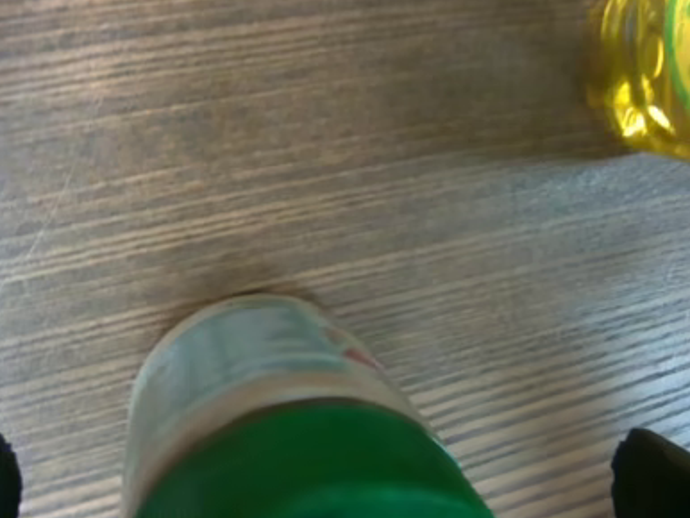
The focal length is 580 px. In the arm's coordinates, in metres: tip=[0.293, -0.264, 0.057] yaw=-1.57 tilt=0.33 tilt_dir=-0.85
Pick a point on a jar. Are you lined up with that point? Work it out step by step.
Jar: pixel (319, 463)
Spot straight below the gripper: (313, 465)
Offset right in the image ≈ -0.001 m
Offset up in the image ≈ 0.007 m
Image right, in the arm's axes = (cos(yaw), sin(yaw)) = (cos(-1.57), sin(-1.57)) = (0.001, -1.000)
Image up, in the arm's axes = (-sin(yaw), cos(yaw)) = (1.000, 0.001)
Move = offset right · image right + offset up · image up = -0.001 · (0.001, -1.000) + 0.007 · (1.000, 0.001) = (0.007, 0.001) m
Goal = tip + move = (0.293, -0.264) + (0.007, 0.001) = (0.300, -0.263) m
Length of the move = √(0.007² + 0.001²) = 0.007 m
Lined up (within 0.02 m)? 0.007 < 0.02, so yes
